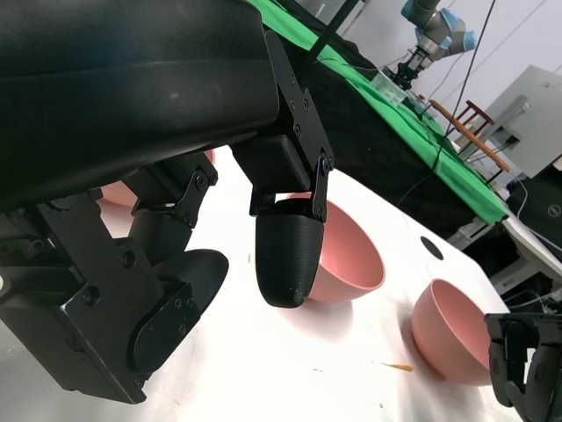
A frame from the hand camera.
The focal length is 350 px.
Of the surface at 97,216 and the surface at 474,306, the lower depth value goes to the surface at 97,216.
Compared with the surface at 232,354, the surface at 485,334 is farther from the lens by 16.7 cm.
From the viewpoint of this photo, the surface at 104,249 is 8.2 cm away.
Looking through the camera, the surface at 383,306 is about 39.7 cm away.
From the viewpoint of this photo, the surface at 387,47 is 196.7 cm away.
